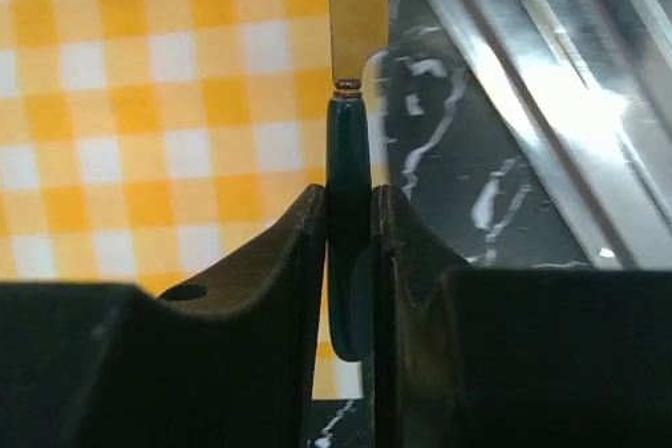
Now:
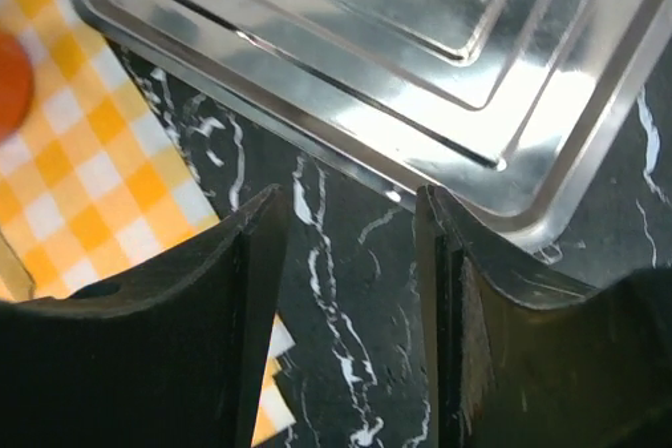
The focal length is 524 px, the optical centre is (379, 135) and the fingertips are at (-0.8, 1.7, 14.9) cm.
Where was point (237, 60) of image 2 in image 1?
[501, 14]
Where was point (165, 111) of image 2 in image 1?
[385, 17]
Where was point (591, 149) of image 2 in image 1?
out of view
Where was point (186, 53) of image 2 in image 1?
out of view
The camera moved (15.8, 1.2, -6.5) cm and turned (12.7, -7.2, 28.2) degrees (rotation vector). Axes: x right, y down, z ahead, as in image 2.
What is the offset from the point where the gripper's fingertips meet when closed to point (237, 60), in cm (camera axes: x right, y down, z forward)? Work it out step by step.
Match in image 1: (501, 14)
Lens distortion: small
With the camera's turn undone = (501, 14) rotated by (-12.7, 7.2, -28.2) degrees = (520, 68)
Disparity in x = 520 - 237 = 283 px
Pixels from centre = 520 - 379 = 141 px
Depth = (focal length * move right - pixels from centre * move ahead) / disparity = (524 * 15.8 - 141 * (-6.5)) / 283 = (8279.2 - (-916.5)) / 283 = 9195.7 / 283 = 32.5 cm
Right of the camera = (x - centre x) * depth / focal length = (237 - 379) * 32.5 / 524 = -8.8 cm
Down from the camera = (y - centre y) * depth / focal length = (60 - 135) * 32.5 / 524 = -4.7 cm
From the fingertips = (right, down, depth) - fingertips = (-8.8, -4.7, 32.5) - (-0.8, 1.7, 14.9) = (-8.0, -6.4, 17.6) cm
Between the fingers? no
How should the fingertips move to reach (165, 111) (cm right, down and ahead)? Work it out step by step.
Match in image 1: (385, 17)
Lens distortion: small
With the camera's turn undone = (385, 17) rotated by (-12.7, 7.2, -28.2) degrees = (420, 126)
Disparity in x = 420 - 165 = 255 px
Pixels from centre = 420 - 379 = 41 px
Depth = (focal length * move right - pixels from centre * move ahead) / disparity = (524 * 15.8 - 41 * (-6.5)) / 255 = (8279.2 - (-266.5)) / 255 = 8545.7 / 255 = 33.5 cm
Right of the camera = (x - centre x) * depth / focal length = (165 - 379) * 33.5 / 524 = -13.7 cm
Down from the camera = (y - centre y) * depth / focal length = (111 - 135) * 33.5 / 524 = -1.5 cm
From the fingertips = (right, down, depth) - fingertips = (-13.7, -1.5, 33.5) - (-0.8, 1.7, 14.9) = (-12.9, -3.2, 18.6) cm
Between the fingers? no
